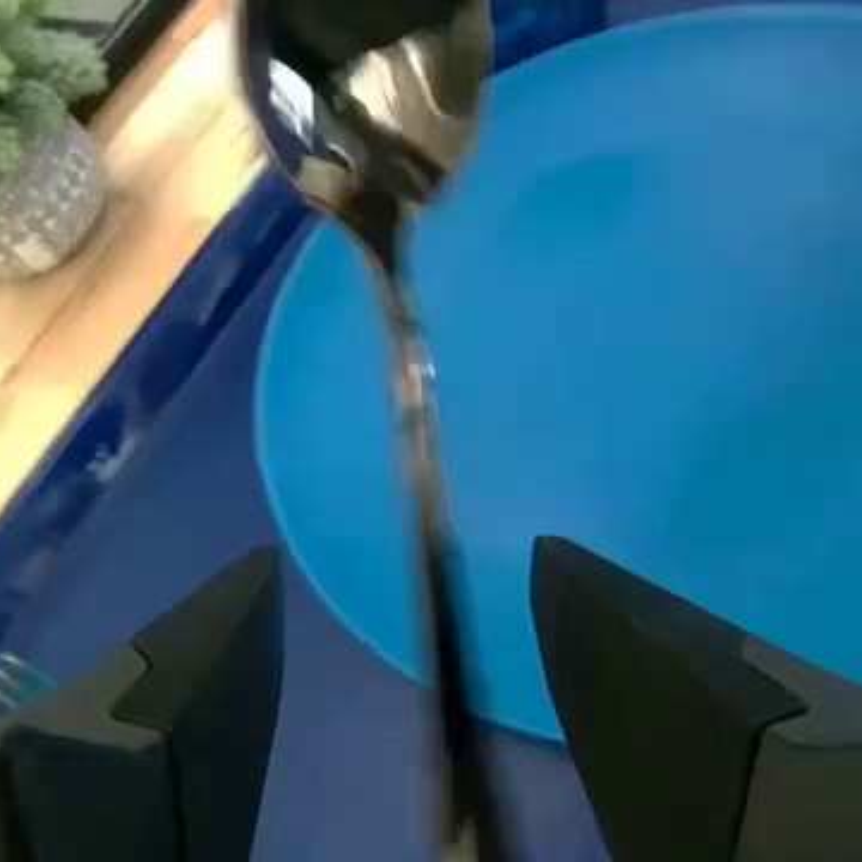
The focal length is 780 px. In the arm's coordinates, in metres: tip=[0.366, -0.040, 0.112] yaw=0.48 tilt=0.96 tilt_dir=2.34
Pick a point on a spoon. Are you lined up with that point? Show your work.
Spoon: at (365, 70)
Going straight down, the gripper lands at: (530, 718)
Offset right in the image ~ 0.010 m, ignoring height (the point only appears left of the landing spot because of the viewpoint)
Offset up in the image ~ 0.060 m
Image right, in the arm's axes = (cos(yaw), sin(yaw)) = (cos(0.48), sin(0.48)) = (0.887, 0.462)
Image up, in the arm's axes = (-sin(yaw), cos(yaw)) = (-0.462, 0.887)
Move = offset right * image right + offset up * image up = 0.010 * (0.887, 0.462) + 0.060 * (-0.462, 0.887) = (-0.019, 0.058) m
New position = tip + move = (0.366, -0.040) + (-0.019, 0.058) = (0.347, 0.018) m
Length of the move = sqrt((-0.019)**2 + 0.058**2) = 0.061 m
Lined up (within 0.02 m)? 0.061 >= 0.02, so no
